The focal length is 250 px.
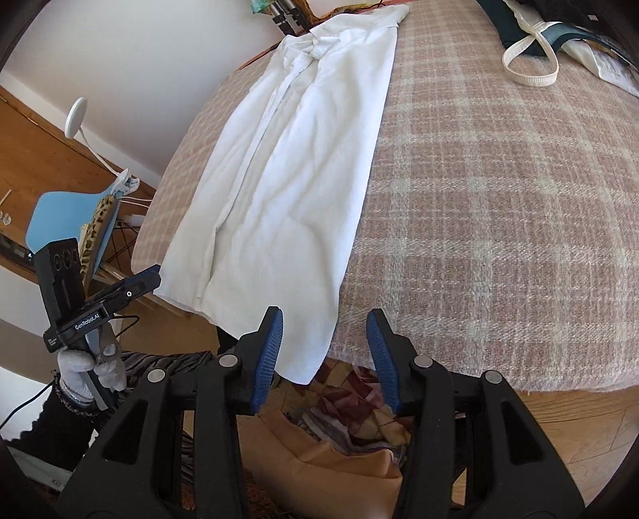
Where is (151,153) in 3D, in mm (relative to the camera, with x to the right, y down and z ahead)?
(-1022, -598, 1143)

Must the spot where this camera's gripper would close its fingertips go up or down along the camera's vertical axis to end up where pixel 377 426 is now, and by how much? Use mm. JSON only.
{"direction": "down", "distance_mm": 268}

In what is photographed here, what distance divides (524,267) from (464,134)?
0.259 ft

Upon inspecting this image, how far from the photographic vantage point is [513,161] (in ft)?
0.293

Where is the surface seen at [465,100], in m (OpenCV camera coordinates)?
(0.092, -0.097, 0.116)

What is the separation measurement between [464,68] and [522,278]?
0.531ft

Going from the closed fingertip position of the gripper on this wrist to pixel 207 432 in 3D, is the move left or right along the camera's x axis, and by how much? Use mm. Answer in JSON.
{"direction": "left", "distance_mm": 28}

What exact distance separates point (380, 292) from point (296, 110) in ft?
0.584

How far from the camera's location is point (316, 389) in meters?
0.445

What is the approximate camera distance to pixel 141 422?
42 mm

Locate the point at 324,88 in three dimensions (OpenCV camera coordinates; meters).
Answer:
(0.003, -0.149, 0.190)

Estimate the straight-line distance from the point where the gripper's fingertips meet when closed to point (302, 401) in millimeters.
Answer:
413

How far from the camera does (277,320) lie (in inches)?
3.82

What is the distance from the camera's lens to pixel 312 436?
0.311 meters

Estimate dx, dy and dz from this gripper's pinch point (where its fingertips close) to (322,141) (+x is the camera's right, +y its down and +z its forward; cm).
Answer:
(0.0, -11.3, 3.1)

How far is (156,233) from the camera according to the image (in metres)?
0.296

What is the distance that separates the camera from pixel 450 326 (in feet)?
0.278

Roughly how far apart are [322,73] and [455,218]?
0.693ft

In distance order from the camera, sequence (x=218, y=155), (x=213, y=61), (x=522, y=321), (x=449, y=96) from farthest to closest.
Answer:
(x=213, y=61)
(x=218, y=155)
(x=449, y=96)
(x=522, y=321)

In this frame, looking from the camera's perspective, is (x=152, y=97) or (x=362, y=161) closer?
(x=362, y=161)

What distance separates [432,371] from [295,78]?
30.8 centimetres

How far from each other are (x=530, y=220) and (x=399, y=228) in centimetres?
6.4

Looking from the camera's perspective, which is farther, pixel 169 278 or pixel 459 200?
pixel 169 278

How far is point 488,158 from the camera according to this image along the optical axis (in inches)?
3.85

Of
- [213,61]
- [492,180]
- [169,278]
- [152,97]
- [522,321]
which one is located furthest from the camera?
[152,97]

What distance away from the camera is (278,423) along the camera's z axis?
34.0 cm

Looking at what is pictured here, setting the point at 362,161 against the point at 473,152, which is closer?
the point at 473,152
